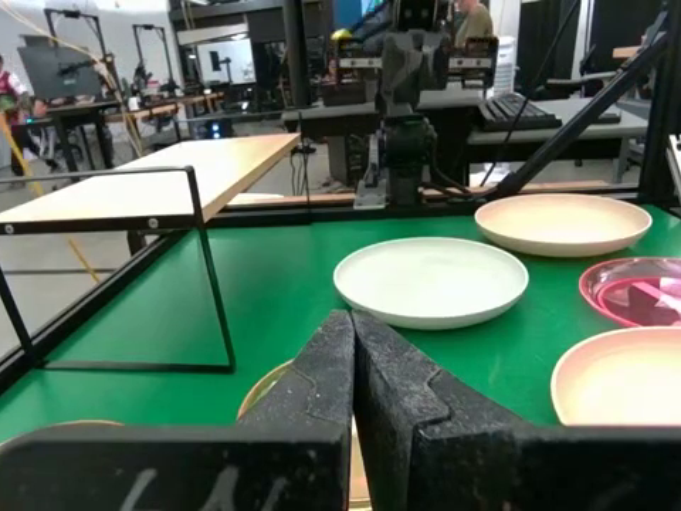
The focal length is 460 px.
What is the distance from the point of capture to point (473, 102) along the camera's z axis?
105.2cm

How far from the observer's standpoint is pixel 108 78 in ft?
12.207

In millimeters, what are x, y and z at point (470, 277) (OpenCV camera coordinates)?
(146, 25, 531)

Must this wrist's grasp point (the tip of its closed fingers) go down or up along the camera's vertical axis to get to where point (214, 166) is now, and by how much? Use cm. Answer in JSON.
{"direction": "up", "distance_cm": 11.7}

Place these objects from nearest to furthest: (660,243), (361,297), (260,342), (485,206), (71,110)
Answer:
1. (260,342)
2. (361,297)
3. (660,243)
4. (485,206)
5. (71,110)

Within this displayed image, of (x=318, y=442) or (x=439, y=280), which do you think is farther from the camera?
(x=439, y=280)

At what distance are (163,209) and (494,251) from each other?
1.232ft

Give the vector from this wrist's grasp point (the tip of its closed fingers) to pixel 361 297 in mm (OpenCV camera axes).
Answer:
(19, 26, 397)

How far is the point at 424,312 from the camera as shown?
1.525 ft

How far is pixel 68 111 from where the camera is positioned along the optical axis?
11.415ft

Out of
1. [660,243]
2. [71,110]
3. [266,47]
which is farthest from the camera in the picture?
[266,47]

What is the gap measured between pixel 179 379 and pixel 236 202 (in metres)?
0.503

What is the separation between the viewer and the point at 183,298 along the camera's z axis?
539 millimetres

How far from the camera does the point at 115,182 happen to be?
0.434 m

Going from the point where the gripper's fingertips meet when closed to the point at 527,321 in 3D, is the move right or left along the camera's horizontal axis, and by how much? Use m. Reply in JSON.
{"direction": "right", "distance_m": 0.171}

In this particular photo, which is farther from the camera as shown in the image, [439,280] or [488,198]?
[488,198]

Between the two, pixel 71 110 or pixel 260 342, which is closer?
pixel 260 342

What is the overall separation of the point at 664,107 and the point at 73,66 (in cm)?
417.9

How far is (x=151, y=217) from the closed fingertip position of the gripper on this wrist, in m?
0.275

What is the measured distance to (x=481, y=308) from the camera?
46.4 cm

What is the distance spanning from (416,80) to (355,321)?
0.449 m

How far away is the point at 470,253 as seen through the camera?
0.568 meters

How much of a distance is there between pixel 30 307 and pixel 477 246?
8.519 ft

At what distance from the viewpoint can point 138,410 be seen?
0.359 m

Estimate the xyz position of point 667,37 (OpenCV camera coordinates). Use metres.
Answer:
(0.442, -0.295, 0.651)

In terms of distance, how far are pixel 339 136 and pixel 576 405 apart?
3.255 feet

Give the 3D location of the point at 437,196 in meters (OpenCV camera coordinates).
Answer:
(0.161, -0.098, 0.782)
